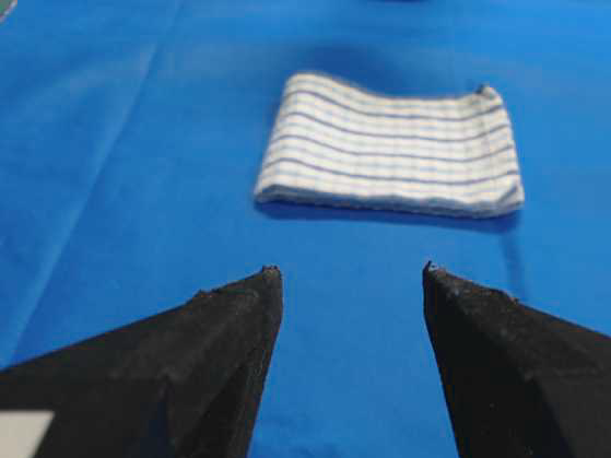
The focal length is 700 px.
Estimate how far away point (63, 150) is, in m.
0.509
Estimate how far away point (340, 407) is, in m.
0.359
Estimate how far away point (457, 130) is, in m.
0.525
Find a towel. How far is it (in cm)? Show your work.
Location: (351, 147)
Edge pixels: (272, 136), (516, 154)
Apparent span = √((516 − 272)² + (154 − 136)²) = 245 px
Physical span ≈ 17.3 cm
Distance from the camera = focal length × physical span / apparent span = 700 × 17.3 / 245 = 49.4 cm
